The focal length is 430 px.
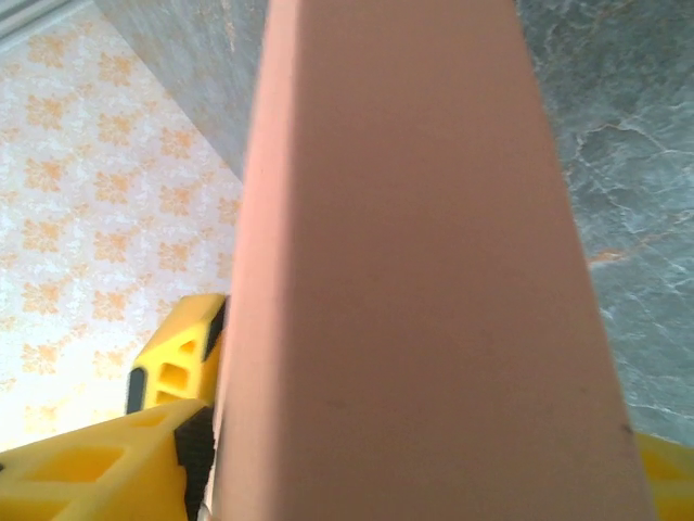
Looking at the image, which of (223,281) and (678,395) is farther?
(223,281)

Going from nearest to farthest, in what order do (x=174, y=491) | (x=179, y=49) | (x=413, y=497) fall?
(x=413, y=497) < (x=174, y=491) < (x=179, y=49)

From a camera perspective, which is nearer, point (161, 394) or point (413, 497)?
point (413, 497)

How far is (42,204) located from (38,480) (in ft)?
2.37

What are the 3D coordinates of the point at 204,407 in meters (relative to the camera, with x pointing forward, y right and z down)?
(0.088, -0.031, 0.031)

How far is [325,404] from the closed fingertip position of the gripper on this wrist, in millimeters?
44

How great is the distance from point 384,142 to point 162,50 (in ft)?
1.68

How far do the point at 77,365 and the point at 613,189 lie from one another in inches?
29.66

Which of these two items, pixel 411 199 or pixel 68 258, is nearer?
pixel 411 199

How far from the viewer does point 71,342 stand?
25.66 inches

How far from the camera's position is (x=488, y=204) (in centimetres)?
6.6

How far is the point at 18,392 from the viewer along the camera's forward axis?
63.0cm

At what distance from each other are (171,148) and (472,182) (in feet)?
2.38

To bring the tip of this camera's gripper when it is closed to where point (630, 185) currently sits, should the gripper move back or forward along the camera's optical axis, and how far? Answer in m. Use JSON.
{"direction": "forward", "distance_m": 0.037}

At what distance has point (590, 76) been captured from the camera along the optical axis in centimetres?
11.8

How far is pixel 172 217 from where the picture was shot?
699 millimetres

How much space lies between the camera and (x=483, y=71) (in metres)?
0.08

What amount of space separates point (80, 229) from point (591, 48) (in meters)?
0.73

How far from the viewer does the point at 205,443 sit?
8.8cm

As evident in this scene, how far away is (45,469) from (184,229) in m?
0.69

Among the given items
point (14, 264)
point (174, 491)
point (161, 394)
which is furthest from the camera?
point (14, 264)

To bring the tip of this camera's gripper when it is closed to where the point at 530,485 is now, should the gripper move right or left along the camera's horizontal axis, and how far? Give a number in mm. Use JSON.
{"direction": "right", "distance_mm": 22}

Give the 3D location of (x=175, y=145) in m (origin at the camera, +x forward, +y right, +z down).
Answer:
(0.699, -0.292, -0.184)

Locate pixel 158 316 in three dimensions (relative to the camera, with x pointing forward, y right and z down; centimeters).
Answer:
(69.4, -31.7, 9.8)

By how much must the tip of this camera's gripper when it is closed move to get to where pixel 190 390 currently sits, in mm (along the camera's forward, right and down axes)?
(51, -56, 10)

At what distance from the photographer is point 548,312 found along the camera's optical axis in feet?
0.20

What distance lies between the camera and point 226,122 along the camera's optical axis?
476 mm
